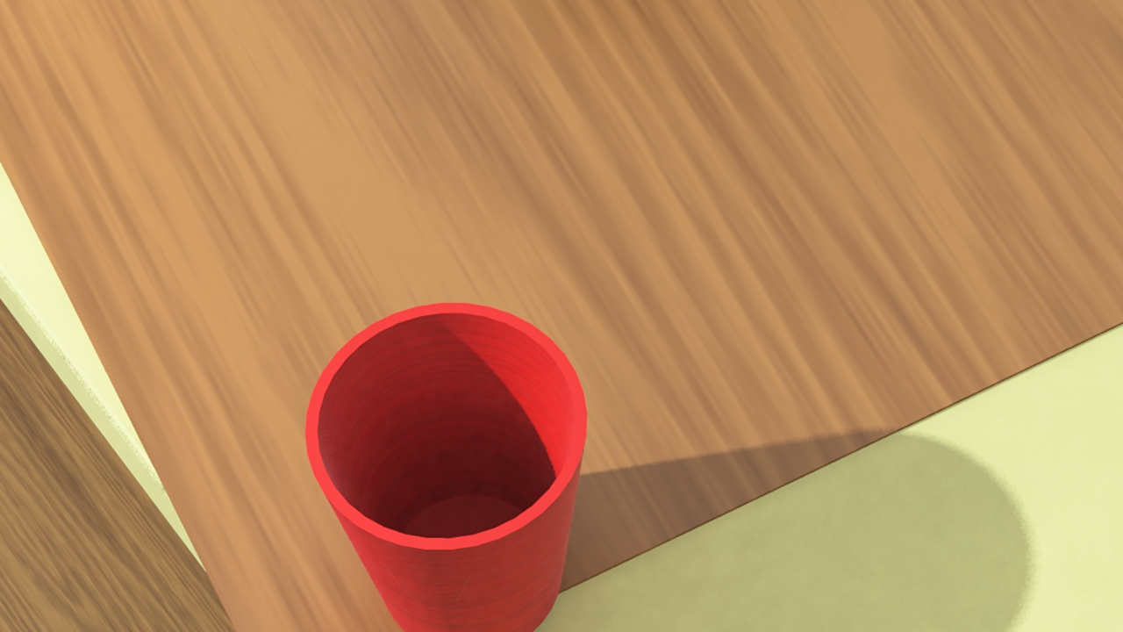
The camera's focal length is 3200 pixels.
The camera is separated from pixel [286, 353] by 34.8 inches.
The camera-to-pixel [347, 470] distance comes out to 31.6 inches.
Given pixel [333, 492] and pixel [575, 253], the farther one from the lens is pixel [575, 253].
